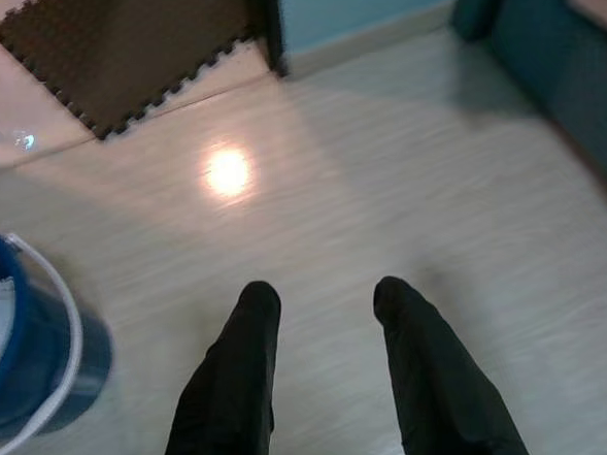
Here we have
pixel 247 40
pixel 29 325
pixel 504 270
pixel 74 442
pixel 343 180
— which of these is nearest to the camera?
pixel 29 325

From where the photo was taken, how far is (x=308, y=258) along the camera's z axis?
805 mm

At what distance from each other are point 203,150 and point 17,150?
1.397ft

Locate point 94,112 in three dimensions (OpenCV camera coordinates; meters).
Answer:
(-0.471, -0.258, 0.971)

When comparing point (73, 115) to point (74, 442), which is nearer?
point (74, 442)

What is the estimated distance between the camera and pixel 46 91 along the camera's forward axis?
1.03m

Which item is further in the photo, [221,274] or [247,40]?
[247,40]

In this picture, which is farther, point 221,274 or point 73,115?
point 73,115

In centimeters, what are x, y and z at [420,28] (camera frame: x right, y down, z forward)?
(27.8, -46.9, 102.2)

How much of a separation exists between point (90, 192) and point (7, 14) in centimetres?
63.9

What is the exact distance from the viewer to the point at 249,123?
95.2 cm

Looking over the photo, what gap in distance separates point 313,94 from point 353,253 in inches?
15.61

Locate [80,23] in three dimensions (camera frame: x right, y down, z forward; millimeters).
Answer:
(-572, -525, 1111)

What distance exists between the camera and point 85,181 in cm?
91.0

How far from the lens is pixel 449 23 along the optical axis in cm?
103.9

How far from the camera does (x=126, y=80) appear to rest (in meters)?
1.01

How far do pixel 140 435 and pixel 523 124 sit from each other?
0.94 m

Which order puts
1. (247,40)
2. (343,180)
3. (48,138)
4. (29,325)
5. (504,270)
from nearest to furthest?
1. (29,325)
2. (504,270)
3. (343,180)
4. (48,138)
5. (247,40)

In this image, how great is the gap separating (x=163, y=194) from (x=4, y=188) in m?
0.35

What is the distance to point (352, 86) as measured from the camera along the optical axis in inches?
38.77

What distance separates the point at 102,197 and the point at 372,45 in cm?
69.2

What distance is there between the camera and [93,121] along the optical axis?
96.2 centimetres

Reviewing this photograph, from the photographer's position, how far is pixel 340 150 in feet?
2.98
